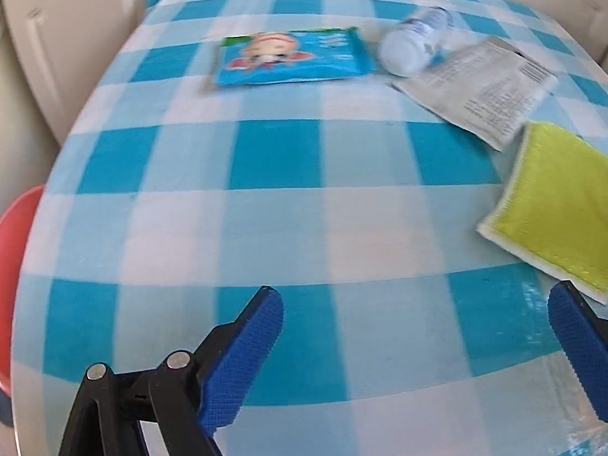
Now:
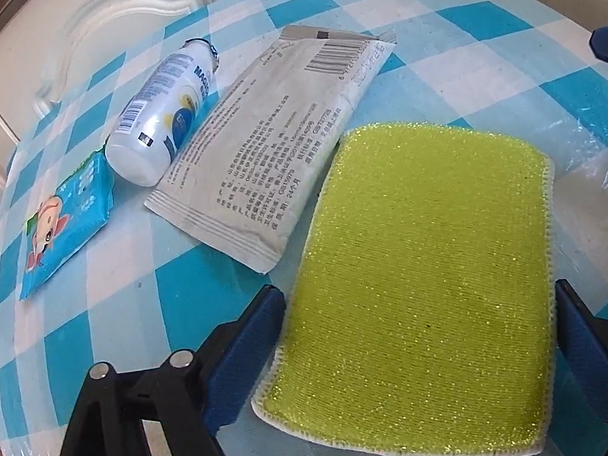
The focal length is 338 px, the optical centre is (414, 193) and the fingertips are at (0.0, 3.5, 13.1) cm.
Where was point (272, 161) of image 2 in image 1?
[502, 104]
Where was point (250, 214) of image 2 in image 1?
[488, 122]
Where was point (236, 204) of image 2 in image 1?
[481, 114]
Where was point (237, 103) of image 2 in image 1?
[471, 64]
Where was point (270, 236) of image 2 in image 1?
[501, 139]
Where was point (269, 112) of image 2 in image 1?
[499, 80]
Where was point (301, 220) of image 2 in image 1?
[514, 139]
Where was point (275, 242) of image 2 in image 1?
[502, 143]
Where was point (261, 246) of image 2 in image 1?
[493, 140]
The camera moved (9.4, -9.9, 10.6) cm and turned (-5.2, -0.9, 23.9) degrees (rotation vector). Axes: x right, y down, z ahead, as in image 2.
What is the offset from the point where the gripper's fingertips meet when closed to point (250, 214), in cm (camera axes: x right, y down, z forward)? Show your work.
Match in image 1: (488, 122)
Lens distortion: too large to triangulate
Depth ≈ 12.6 cm
Right of the camera ≈ -6.7 cm
Down from the camera ≈ 0.8 cm
Offset = (right, down, depth) − fingertips = (-6.7, 0.8, 12.6) − (0.0, 3.5, 13.1) = (-6.7, -2.7, -0.5) cm
Between the fingers? no
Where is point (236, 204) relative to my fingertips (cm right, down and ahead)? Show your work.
Match in image 1: (481, 114)
Lens distortion: too large to triangulate
Depth ≈ 12.8 cm
Right of the camera ≈ -7.5 cm
Down from the camera ≈ 0.5 cm
Offset = (right, down, depth) − fingertips = (-7.5, 0.5, 12.8) − (0.0, 3.5, 13.1) = (-7.5, -3.0, -0.3) cm
Between the fingers? no
